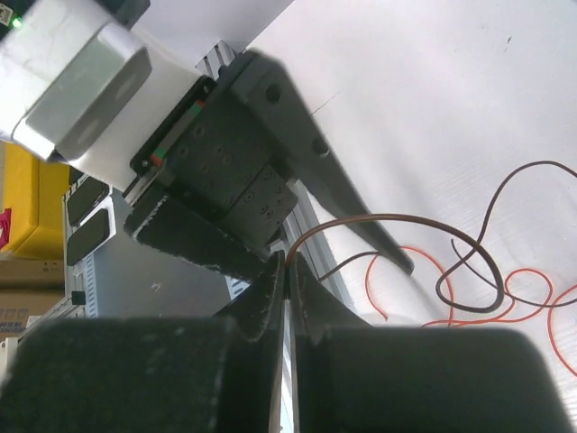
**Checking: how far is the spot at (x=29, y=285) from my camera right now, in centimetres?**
179.9 cm

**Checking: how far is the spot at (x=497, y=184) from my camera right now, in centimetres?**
33.4 cm

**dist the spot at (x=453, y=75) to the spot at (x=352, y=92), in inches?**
4.7 in

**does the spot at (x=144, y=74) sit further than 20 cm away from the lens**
no

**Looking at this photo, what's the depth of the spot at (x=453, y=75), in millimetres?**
380 mm

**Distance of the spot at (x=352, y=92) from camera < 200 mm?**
no

